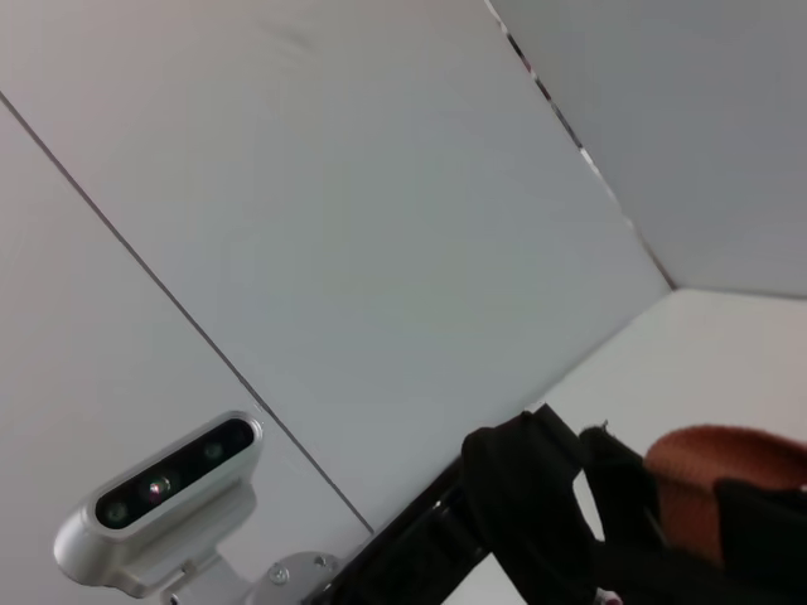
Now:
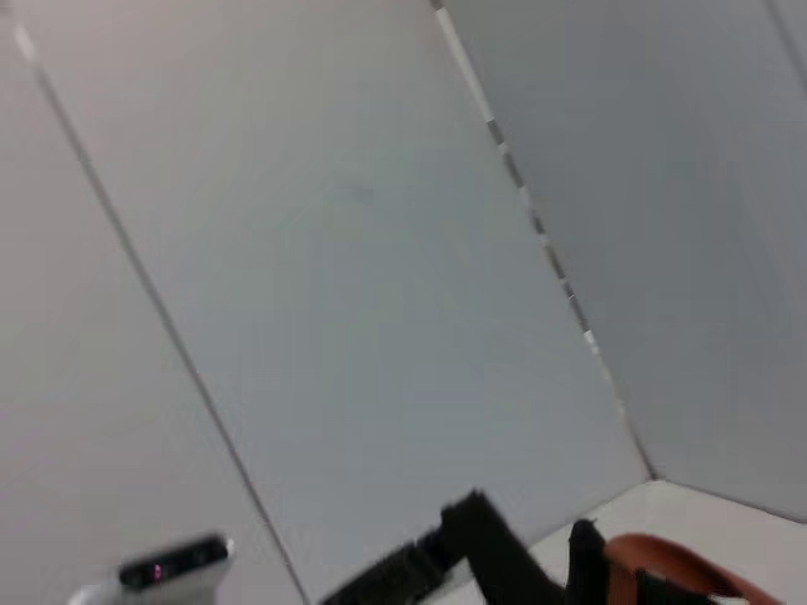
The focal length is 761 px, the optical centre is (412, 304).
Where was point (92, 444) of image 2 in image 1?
[70, 374]
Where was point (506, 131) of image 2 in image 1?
out of view
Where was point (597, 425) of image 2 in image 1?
[605, 247]
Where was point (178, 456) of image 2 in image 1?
[166, 369]
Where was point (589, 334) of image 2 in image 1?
[585, 153]
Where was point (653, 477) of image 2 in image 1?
[673, 286]
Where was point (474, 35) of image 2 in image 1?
out of view
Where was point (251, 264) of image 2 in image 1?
[191, 145]
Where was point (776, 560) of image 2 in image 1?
out of view
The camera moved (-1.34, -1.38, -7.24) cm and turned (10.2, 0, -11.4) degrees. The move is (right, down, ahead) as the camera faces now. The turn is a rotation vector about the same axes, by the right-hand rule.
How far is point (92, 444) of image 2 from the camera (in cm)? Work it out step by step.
Match in image 1: (70, 374)
Lens distortion: small
Corrected for the turn = (70, 374) rotated by (-10.2, 0, 11.4) degrees = (41, 441)
Parallax in x = 41 - 92 = -51 px
Pixels from centre = 41 - 412 = -371 px
Depth = (focal length · move right - pixels from centre · move ahead) / parallax = (761 · (-1.34) - (-371) · (-7.24)) / (-51) = (-1019.74 - 2686.04) / (-51) = -3705.78 / (-51) = 72.7 cm
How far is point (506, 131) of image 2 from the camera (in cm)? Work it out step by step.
Match in image 1: out of view, so can't triangulate
Depth by eye ≈ 82.1 cm
